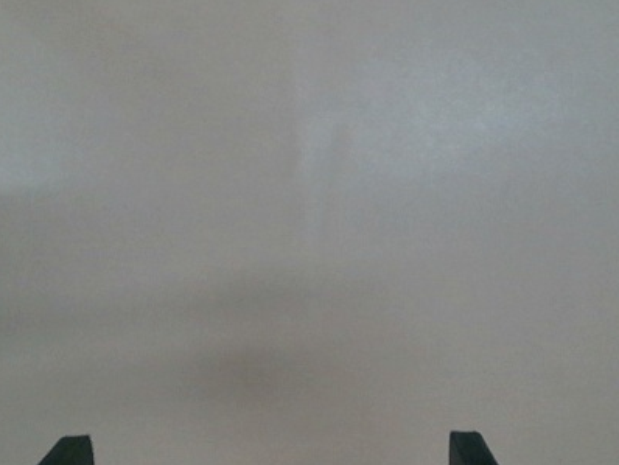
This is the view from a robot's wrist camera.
please estimate depth for the spot at pixel (602, 10)
approx. 644 mm

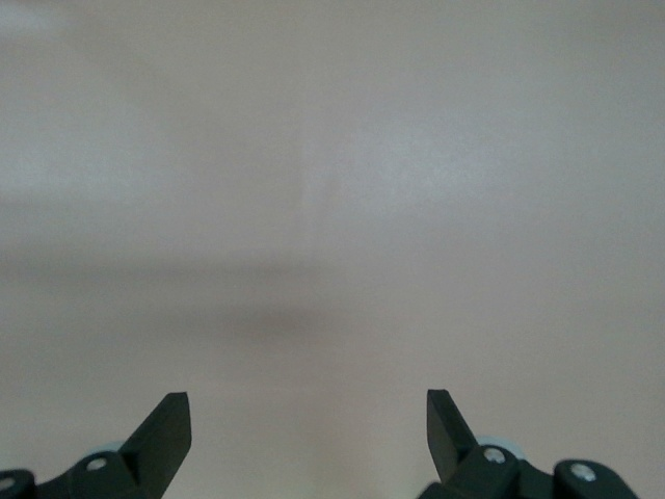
please estimate depth for the spot at pixel (397, 364)
approx. 672 mm

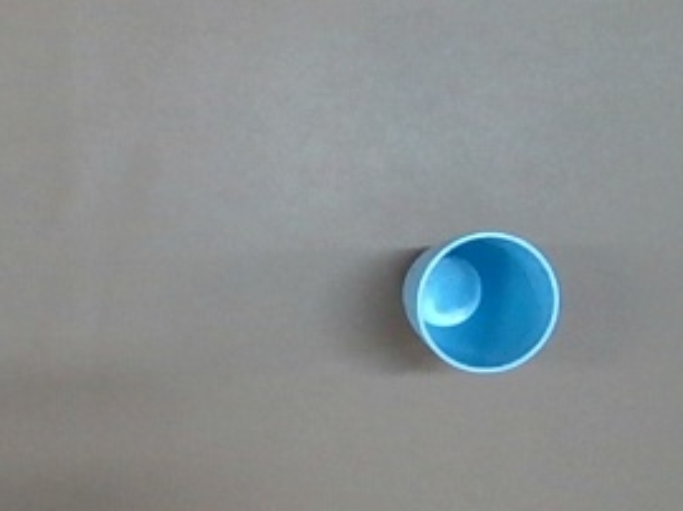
please estimate depth for the spot at pixel (261, 390)
approx. 659 mm

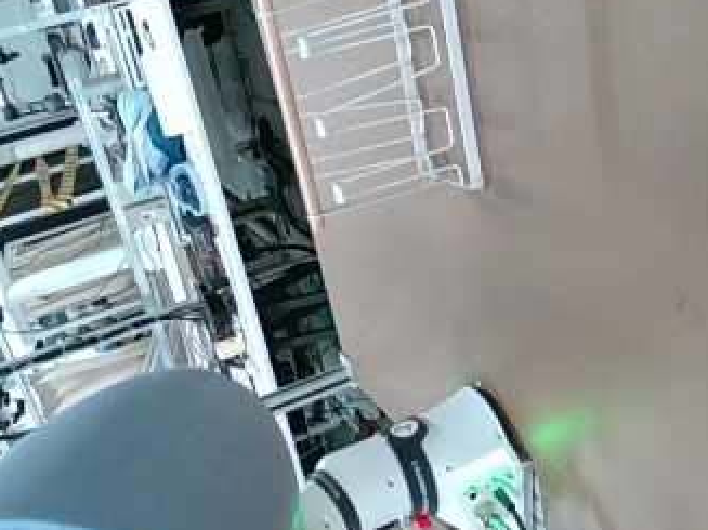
please estimate depth for the spot at pixel (399, 219)
approx. 1239 mm

